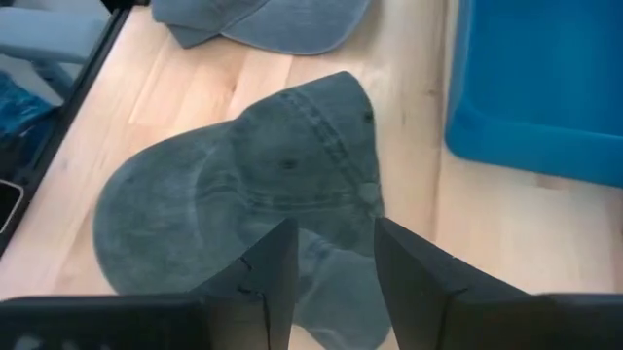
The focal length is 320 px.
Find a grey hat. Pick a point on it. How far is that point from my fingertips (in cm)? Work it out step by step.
Where the fingertips would meet: pixel (342, 230), depth ≈ 10.9 cm
Grey hat: pixel (274, 165), depth ≈ 22.1 cm
Ahead = object depth − fingertip depth = 22.1 − 10.9 = 11.2 cm
Right of the fingertips ≈ -3.6 cm
Down from the fingertips ≈ -2.6 cm
Straight-line distance = √(ahead² + right² + down²) = √(11.2² + (-3.6)² + (-2.6)²) = 12.0 cm
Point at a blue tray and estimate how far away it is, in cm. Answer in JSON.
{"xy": [535, 102], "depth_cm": 25.5}
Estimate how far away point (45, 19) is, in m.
0.351
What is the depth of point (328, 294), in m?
0.170
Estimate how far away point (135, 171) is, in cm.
23.1
